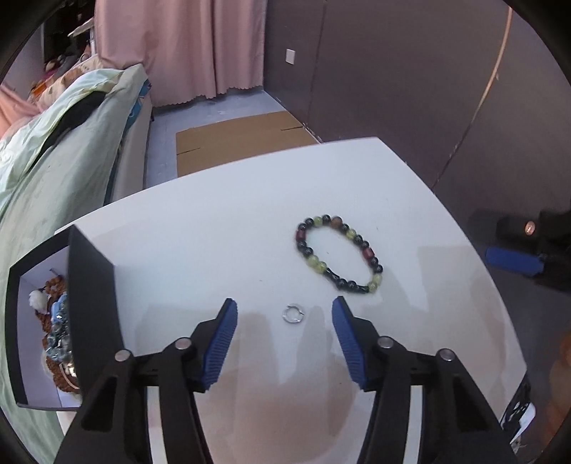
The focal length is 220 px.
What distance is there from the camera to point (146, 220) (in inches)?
6.75

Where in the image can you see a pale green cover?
(60, 150)

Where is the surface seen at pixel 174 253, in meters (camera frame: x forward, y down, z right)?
(0.157, 0.007, -0.087)

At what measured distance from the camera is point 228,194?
0.19 m

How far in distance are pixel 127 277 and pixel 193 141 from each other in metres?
1.07

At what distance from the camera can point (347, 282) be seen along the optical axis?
15.0 cm

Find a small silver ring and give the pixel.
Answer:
(293,313)

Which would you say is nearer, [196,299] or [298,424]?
[298,424]

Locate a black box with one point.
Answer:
[85, 286]

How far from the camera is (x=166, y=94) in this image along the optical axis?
1043 millimetres

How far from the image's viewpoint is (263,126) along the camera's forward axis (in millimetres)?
1071

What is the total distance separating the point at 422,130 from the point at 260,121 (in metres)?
0.90

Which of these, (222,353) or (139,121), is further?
(139,121)

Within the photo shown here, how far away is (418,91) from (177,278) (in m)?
0.71

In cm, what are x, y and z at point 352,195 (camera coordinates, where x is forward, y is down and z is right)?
(20.1, -4.7, 6.4)

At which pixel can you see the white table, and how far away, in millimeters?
[221,228], 172 millimeters

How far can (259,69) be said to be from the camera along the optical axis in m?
1.18

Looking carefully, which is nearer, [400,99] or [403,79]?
[403,79]

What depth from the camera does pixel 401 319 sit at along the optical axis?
5.57 inches

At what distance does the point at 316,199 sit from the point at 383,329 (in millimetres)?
124

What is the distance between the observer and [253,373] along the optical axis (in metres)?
0.12
